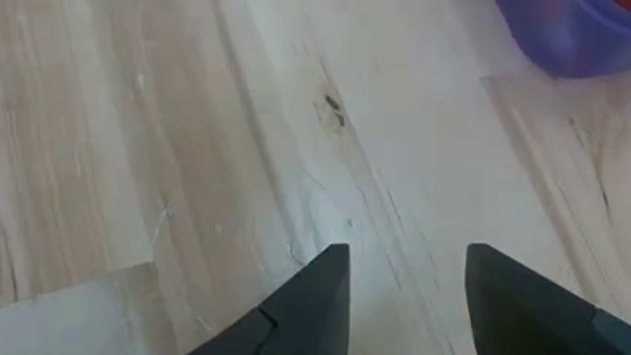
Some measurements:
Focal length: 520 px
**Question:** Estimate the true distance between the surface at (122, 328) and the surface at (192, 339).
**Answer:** I'd say 1.6 cm.

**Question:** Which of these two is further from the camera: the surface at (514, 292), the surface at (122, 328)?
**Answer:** The surface at (122, 328), I'd say.

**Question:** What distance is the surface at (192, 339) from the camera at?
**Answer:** Roughly 12.5 cm from the viewpoint.

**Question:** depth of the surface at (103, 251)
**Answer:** Maybe 12.8 cm.

